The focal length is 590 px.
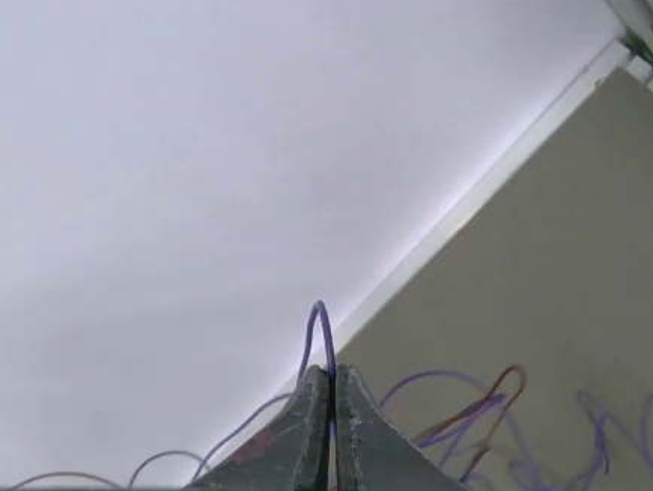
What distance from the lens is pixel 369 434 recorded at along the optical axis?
95 mm

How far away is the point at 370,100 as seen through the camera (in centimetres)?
50.2

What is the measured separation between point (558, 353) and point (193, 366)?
0.39m

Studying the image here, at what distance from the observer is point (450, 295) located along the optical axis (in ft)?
1.88

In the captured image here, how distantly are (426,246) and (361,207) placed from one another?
87 millimetres

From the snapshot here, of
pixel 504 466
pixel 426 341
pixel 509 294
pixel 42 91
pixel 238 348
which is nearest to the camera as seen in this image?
pixel 42 91

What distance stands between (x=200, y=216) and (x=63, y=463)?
1.299 feet

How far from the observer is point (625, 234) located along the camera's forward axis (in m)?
0.46

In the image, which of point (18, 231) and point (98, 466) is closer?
point (18, 231)

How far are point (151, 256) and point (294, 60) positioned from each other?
21.5cm

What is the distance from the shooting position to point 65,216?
0.48 metres

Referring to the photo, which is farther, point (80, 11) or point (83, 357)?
point (83, 357)

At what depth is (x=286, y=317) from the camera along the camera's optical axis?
0.66m

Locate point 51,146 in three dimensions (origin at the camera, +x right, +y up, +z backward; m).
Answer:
(-0.198, 0.070, -0.437)

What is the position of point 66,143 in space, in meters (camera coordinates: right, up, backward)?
(-0.188, 0.073, -0.440)

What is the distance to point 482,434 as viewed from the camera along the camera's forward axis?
1.655 ft

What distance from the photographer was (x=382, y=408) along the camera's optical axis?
1.950ft

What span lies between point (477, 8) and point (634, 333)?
28.1 centimetres

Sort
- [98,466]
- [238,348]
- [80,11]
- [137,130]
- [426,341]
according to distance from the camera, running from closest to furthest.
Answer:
1. [80,11]
2. [137,130]
3. [426,341]
4. [238,348]
5. [98,466]

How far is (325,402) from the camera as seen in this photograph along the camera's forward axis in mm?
114

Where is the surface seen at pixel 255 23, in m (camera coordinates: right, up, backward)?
(-0.050, 0.154, -0.427)

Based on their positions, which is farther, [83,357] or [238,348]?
[238,348]

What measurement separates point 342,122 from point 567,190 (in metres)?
0.20
